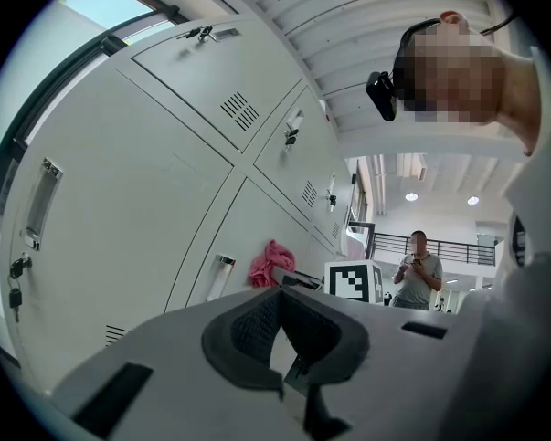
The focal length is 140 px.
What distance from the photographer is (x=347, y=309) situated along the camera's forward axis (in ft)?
0.229

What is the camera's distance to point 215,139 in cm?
19.8

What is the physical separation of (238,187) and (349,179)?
2.358ft

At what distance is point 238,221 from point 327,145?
47.4 centimetres

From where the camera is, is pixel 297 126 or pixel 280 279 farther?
pixel 297 126

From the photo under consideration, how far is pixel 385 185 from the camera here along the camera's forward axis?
4021 millimetres

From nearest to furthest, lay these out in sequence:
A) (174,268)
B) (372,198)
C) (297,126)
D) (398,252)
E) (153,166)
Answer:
(153,166) → (174,268) → (297,126) → (398,252) → (372,198)

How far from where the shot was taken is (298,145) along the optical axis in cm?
35.9

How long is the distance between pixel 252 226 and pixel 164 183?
0.555ft

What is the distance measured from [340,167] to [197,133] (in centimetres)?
61.8

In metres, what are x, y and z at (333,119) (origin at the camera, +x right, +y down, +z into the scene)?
(0.661, -1.172, 1.308)

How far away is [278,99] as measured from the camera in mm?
284

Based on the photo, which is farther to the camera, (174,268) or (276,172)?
(276,172)

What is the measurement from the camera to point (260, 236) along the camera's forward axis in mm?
290

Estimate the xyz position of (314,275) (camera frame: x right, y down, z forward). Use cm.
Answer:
(15.2, 21.3, 50.3)

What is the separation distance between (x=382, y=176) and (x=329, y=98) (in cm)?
398.8

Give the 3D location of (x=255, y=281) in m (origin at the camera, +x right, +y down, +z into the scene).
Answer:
(-0.043, 0.131, 0.278)

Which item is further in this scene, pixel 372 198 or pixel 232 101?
pixel 372 198

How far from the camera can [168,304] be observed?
0.164 meters

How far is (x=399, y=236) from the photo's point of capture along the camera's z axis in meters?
3.752

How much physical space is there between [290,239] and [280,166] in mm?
189

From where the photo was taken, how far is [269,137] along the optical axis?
0.279 meters

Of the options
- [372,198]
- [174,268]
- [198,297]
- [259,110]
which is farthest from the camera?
[372,198]
